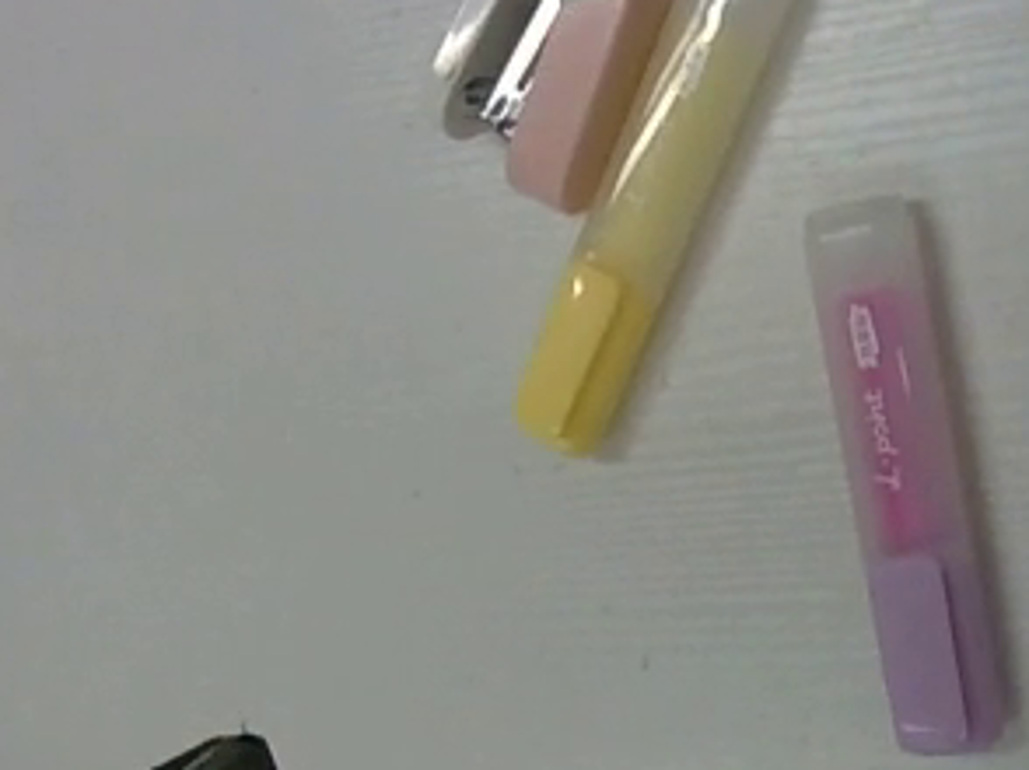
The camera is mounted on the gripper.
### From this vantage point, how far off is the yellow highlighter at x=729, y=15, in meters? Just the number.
0.282

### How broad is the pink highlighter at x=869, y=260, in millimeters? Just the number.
22

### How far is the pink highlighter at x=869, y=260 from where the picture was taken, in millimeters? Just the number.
281

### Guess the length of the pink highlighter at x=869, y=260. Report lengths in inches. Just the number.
4.5

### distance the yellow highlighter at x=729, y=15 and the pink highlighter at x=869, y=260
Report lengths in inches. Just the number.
2.3

